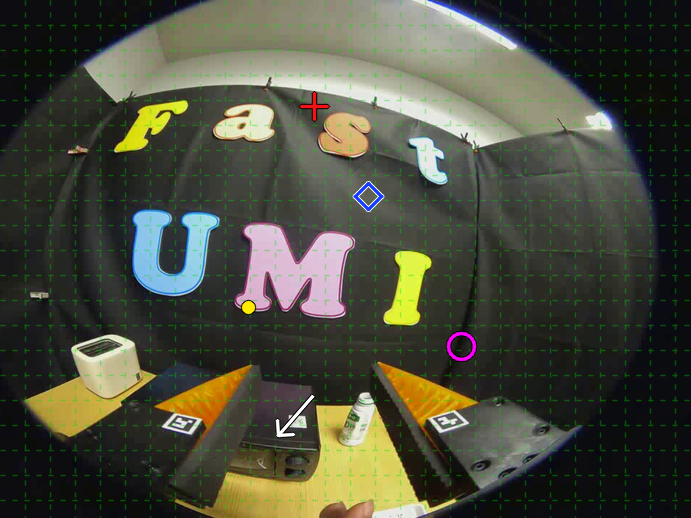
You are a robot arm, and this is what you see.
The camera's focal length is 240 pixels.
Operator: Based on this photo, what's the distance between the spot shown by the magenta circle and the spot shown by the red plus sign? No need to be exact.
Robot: Around 142 centimetres
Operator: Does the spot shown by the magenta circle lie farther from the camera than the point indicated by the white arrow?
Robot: Yes
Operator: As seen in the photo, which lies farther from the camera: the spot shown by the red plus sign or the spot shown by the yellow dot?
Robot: The spot shown by the red plus sign
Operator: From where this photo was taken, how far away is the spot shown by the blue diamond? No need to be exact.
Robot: Around 88 centimetres
